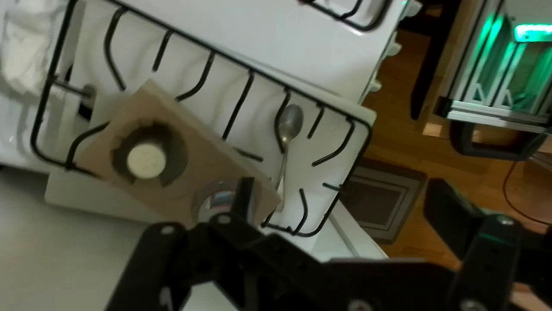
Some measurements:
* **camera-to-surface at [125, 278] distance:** 0.09m
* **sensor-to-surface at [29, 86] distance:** 0.39m
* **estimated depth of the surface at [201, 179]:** 0.38m
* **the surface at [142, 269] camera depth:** 0.09m
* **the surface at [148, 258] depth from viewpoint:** 0.09m
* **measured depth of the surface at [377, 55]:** 0.50m
